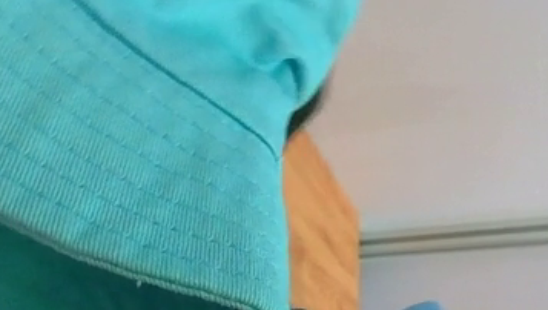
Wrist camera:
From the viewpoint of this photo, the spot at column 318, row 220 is 0.715m away.
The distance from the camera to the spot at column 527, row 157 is 0.740m.
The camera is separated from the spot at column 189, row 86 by 0.144m.
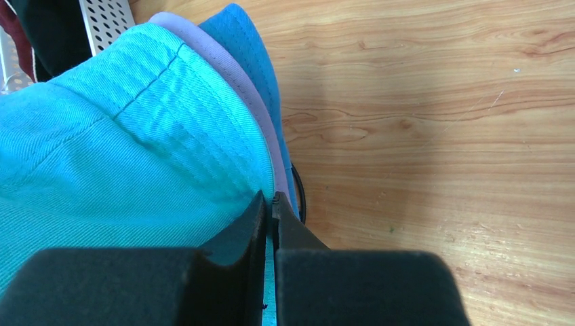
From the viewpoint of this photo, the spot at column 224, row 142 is 0.150m away.
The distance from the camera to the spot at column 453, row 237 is 0.221m.
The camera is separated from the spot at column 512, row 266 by 0.203m.
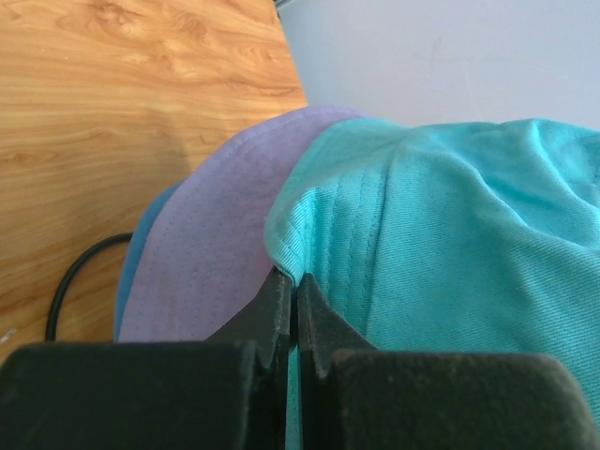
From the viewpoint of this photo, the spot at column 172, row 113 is 0.358m away.
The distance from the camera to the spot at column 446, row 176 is 0.147m.
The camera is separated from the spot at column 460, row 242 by 0.137m.
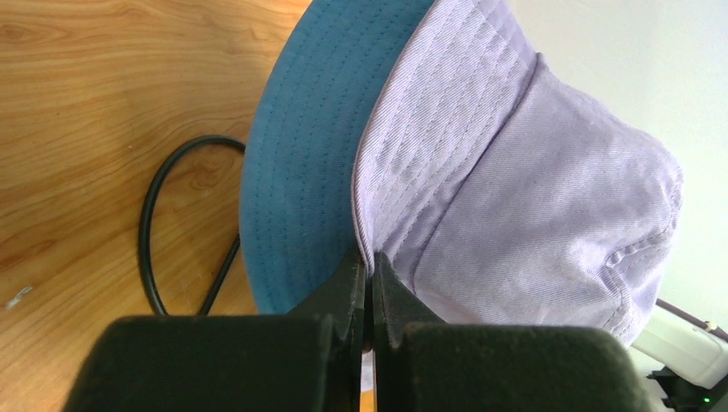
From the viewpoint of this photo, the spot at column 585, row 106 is 0.188m away.
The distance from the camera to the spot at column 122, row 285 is 0.173m.
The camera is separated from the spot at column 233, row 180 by 0.256m.
